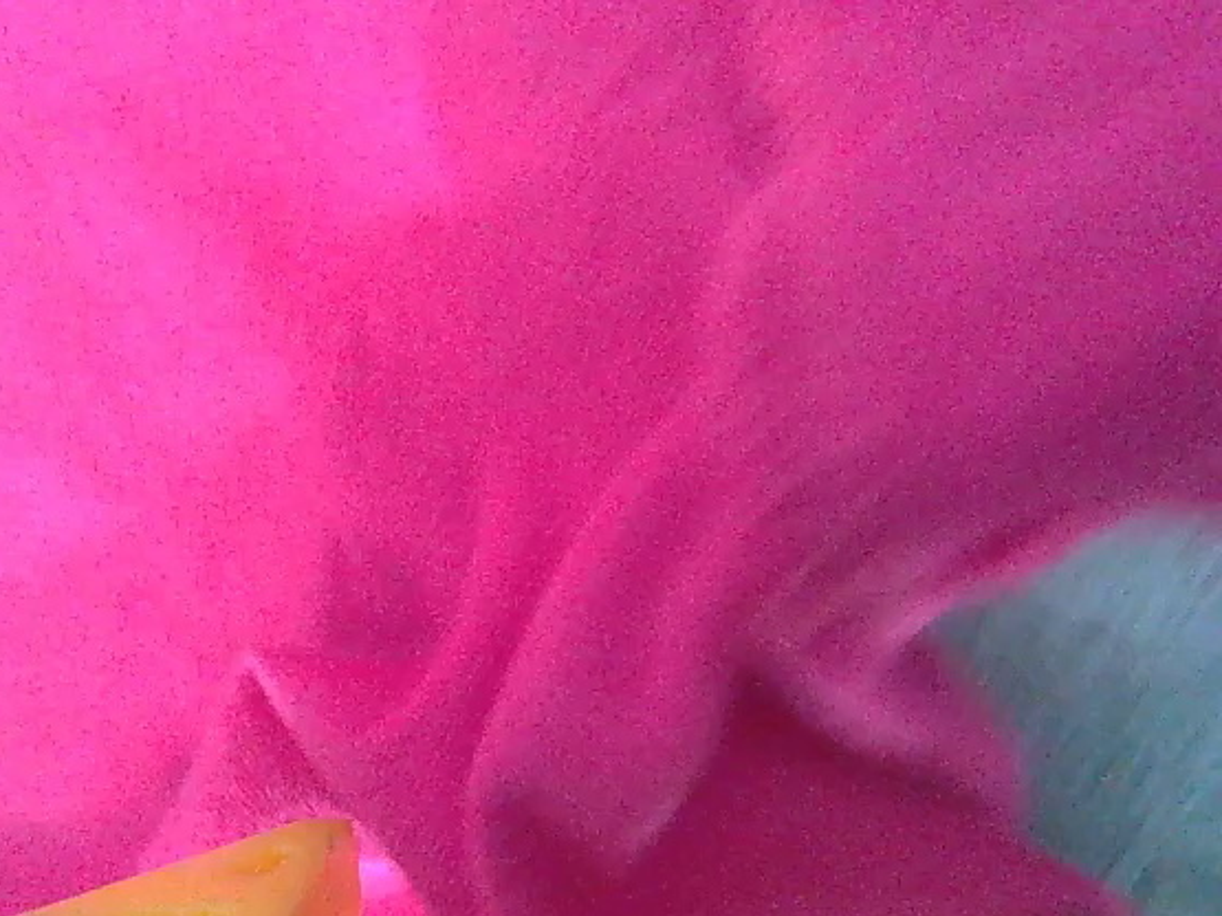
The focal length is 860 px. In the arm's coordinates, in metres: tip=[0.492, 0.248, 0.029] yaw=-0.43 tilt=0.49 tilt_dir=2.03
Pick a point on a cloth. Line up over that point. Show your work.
Cloth: pixel (553, 379)
Spot straight below the gripper: (530, 855)
Offset right in the image ≈ -0.001 m
Offset up in the image ≈ 0.051 m
Image right, in the arm's axes = (cos(yaw), sin(yaw)) = (cos(-0.43), sin(-0.43)) = (0.909, -0.417)
Image up, in the arm's axes = (-sin(yaw), cos(yaw)) = (0.417, 0.909)
Move = offset right × image right + offset up × image up = -0.001 × (0.909, -0.417) + 0.051 × (0.417, 0.909) = (0.020, 0.047) m
New position = tip + move = (0.492, 0.248) + (0.020, 0.047) = (0.512, 0.295) m
Length of the move = √(0.020² + 0.047²) = 0.051 m
Lined up to begin with (within 0.02 m)? 0.051 ≥ 0.02, so no
